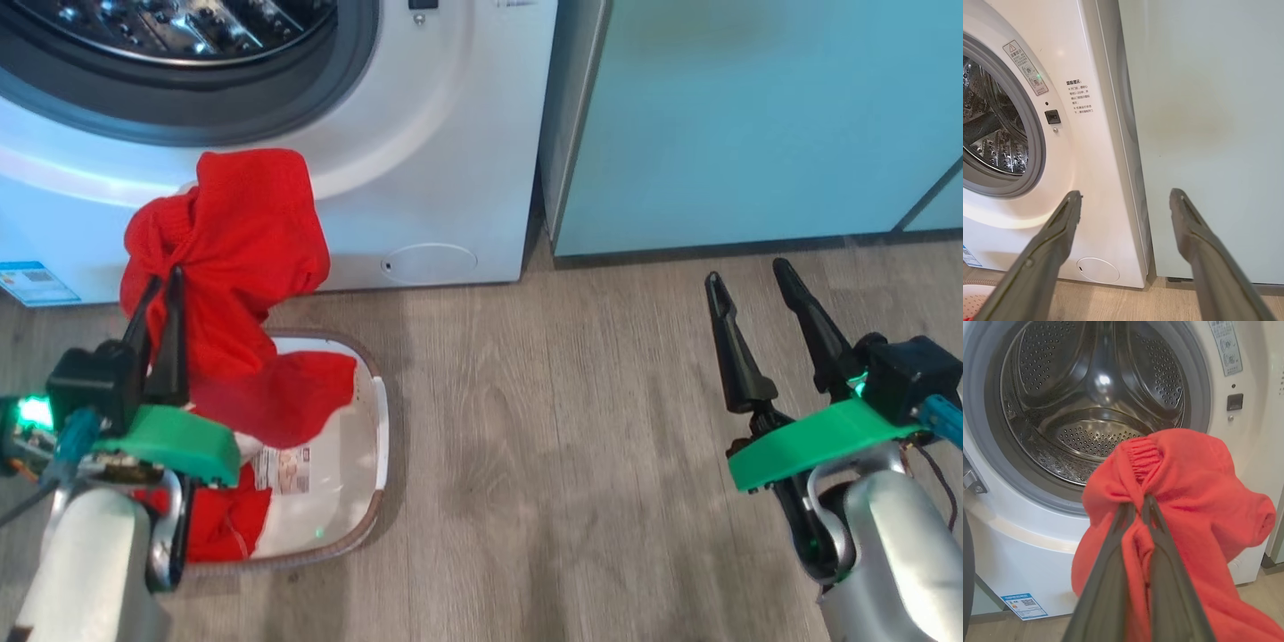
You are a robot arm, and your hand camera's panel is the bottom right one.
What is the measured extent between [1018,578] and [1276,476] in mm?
527

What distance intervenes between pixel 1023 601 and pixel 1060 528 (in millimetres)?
241

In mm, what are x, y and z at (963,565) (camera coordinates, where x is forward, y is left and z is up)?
(325, 221, -117)

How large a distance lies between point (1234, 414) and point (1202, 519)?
257mm

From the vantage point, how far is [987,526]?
1.274 ft

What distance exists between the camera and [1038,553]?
42.8cm

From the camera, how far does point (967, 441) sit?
1.045 feet

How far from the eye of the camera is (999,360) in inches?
10.82

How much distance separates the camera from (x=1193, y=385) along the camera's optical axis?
11.03 inches

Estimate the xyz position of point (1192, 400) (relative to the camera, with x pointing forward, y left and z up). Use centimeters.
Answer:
(29.2, -9.5, 11.2)

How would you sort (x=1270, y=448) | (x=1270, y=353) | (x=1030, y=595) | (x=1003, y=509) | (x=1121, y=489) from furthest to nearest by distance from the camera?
(x=1030, y=595)
(x=1003, y=509)
(x=1270, y=448)
(x=1270, y=353)
(x=1121, y=489)

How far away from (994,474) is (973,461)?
3.2 cm

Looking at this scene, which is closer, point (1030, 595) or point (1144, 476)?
point (1144, 476)

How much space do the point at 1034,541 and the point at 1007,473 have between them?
137mm

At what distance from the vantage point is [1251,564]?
484mm

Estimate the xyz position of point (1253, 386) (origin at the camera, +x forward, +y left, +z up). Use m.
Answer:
(0.277, -0.176, 0.130)

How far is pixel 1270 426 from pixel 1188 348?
16.2 cm

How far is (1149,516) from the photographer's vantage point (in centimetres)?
9.5

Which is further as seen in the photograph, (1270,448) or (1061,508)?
(1061,508)

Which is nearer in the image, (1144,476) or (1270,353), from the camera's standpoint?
(1144,476)

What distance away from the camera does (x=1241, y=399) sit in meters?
0.289

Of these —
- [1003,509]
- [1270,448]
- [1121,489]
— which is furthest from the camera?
[1003,509]

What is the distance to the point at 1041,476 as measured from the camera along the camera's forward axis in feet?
1.315
